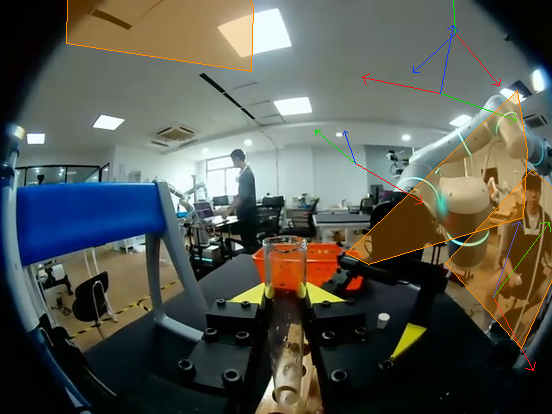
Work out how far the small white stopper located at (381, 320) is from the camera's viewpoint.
0.24m
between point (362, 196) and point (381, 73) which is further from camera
Point (362, 196)
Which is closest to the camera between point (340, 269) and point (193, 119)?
Point (340, 269)
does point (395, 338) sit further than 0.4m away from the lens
No
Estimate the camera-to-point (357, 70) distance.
1.74m
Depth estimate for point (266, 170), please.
5.42m
